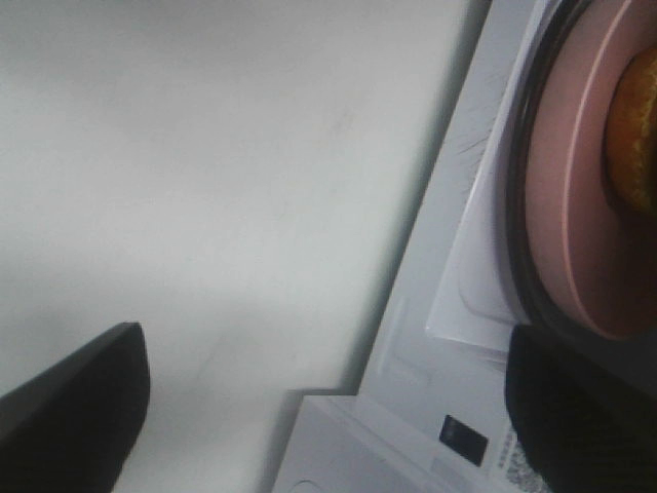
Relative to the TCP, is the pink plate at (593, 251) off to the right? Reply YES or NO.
YES.
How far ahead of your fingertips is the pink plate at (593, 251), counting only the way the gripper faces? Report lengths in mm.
179 mm.
